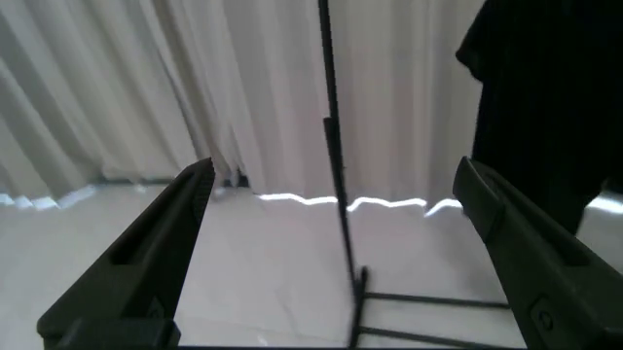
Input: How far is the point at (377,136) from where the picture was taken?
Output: 154 centimetres
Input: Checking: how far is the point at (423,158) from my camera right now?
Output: 150 centimetres
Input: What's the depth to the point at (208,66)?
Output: 153 centimetres
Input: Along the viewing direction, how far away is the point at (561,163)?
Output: 61 centimetres
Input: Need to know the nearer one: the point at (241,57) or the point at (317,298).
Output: The point at (317,298)
